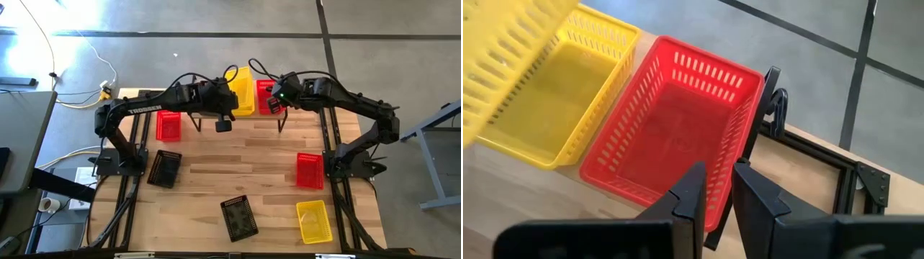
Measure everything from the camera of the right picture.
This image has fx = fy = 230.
Question: Compute the distance from the fingertips to the red basket at x=679, y=137. Answer in cm.
Answer: around 14.8cm

